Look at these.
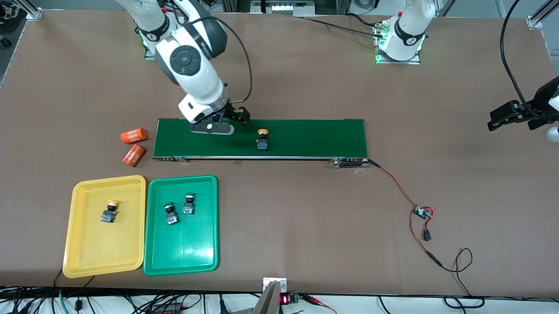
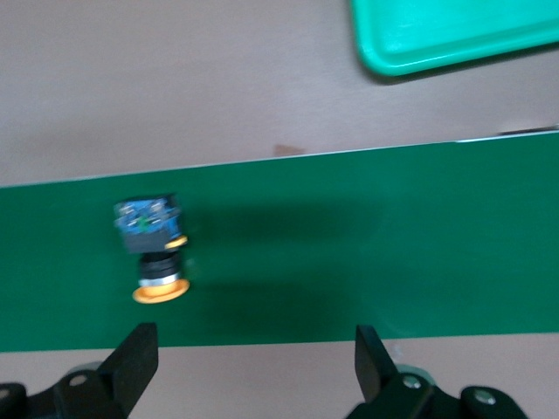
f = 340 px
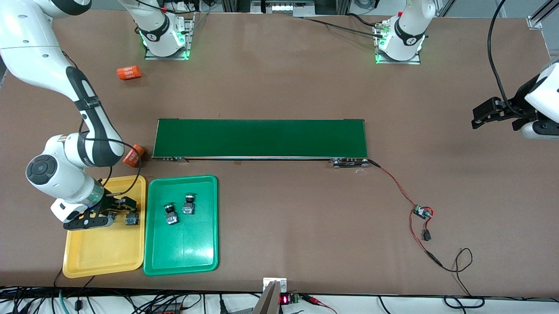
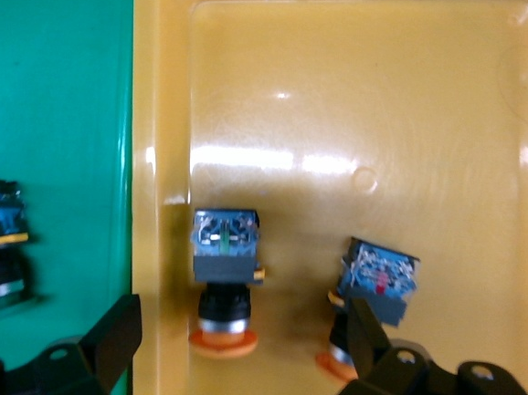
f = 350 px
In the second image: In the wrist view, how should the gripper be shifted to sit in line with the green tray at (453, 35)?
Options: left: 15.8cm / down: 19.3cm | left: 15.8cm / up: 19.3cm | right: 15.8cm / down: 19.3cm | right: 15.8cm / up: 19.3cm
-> right: 15.8cm / up: 19.3cm
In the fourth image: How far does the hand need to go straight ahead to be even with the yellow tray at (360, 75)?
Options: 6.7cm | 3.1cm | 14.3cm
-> 6.7cm
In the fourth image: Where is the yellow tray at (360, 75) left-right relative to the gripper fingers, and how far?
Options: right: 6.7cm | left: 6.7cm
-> right: 6.7cm
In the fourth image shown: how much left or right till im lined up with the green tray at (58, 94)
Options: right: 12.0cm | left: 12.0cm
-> left: 12.0cm
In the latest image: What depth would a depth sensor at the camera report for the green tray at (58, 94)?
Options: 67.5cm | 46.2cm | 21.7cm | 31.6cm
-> 21.7cm
